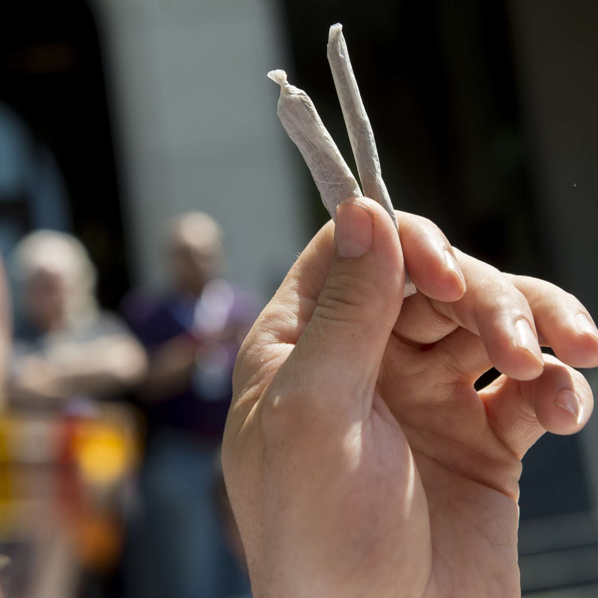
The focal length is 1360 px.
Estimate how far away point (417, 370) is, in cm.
46.7
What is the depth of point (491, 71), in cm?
56.5
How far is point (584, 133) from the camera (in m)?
0.50
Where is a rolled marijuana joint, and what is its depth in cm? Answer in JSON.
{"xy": [322, 143], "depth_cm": 39.0}
